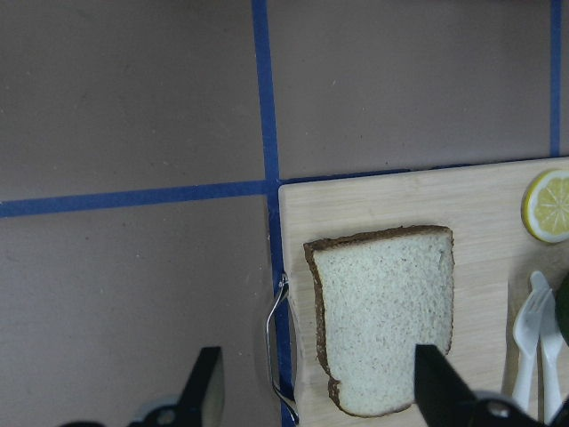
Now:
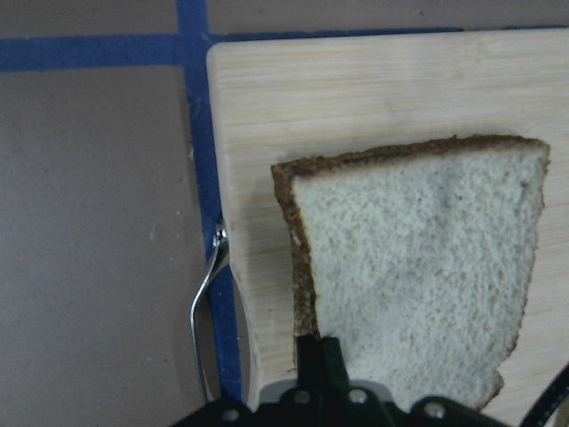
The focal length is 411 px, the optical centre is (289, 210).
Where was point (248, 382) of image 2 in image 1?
[295, 370]
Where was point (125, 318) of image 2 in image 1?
[229, 328]
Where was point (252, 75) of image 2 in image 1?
[301, 199]
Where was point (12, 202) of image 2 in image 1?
[180, 263]
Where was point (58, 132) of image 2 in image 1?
[206, 228]
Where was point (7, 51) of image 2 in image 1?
[187, 191]
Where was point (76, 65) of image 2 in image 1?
[217, 196]
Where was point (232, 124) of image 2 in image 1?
[291, 223]
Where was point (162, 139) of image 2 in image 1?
[254, 230]
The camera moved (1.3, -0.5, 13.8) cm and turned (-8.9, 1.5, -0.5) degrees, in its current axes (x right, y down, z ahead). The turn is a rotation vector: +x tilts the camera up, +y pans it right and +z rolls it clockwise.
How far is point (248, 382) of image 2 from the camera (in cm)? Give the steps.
In image 1: (295, 370)
Lens distortion: small
With the camera's turn undone = (295, 370) rotated by (8.9, -1.5, 0.5) degrees = (283, 300)
Disparity in y = 300 − 382 = -82 px
Pixels from centre = 300 − 210 = 90 px
Depth = (focal length × move down − pixels from centre × move ahead) ÷ disparity = (411 × (-0.5) − 90 × 13.8) ÷ (-82) = (-205.5 − 1242) ÷ (-82) = -1447.5 ÷ (-82) = 17.7 cm
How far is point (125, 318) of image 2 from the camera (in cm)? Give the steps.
In image 1: (229, 328)
Lens distortion: small
With the camera's turn undone = (229, 328) rotated by (8.9, -1.5, 0.5) degrees = (219, 261)
Disparity in x = 219 − 125 = 94 px
Pixels from centre = 219 − 289 = -70 px
Depth = (focal length × move right − pixels from centre × move ahead) ÷ disparity = (411 × 1.3 − (-70) × 13.8) ÷ 94 = (534.3 − (-966)) ÷ 94 = 1500.3 ÷ 94 = 16.0 cm
